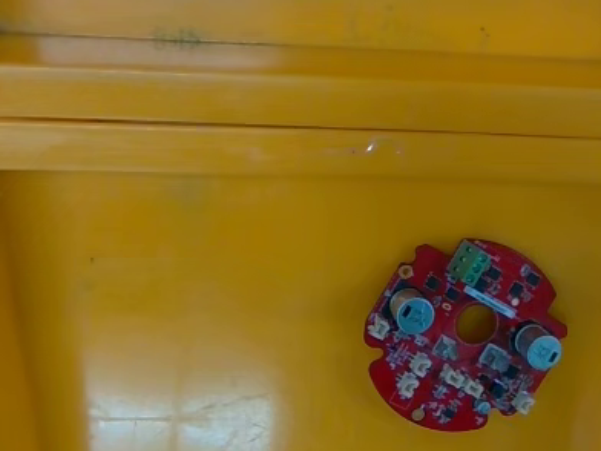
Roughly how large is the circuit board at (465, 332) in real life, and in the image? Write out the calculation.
Physical size ≈ 9.1 cm
Opposite edges: (415, 422), (513, 250)
Size in pixels = √((513 − 415)² + (422 − 250)²) = 198 px
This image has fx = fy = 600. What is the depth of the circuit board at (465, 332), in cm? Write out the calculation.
Depth = focal length × physical size / size in pixels = 600 × 9.1 / 198 = 27.6 cm
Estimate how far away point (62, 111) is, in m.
0.175
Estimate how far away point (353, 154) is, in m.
0.185
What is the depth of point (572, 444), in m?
0.312
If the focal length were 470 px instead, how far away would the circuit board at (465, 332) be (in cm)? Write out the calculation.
Depth = focal length × physical size / size in pixels = 470 × 9.1 / 198 = 21.6 cm
